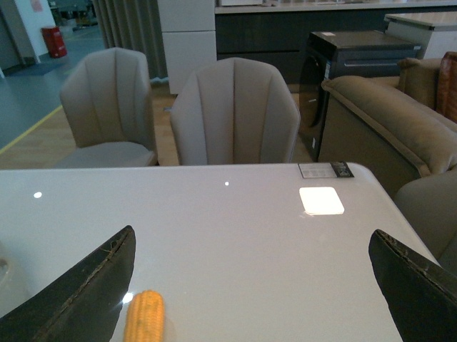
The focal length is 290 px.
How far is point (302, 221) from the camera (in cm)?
62.9
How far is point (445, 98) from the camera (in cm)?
131.8
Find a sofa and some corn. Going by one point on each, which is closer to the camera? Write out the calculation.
Sofa: pixel (400, 122), depth ≈ 115.6 cm
Corn: pixel (146, 318), depth ≈ 35.1 cm
Comparison: 35.1 < 115.6
Answer: corn
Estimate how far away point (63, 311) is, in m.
0.06
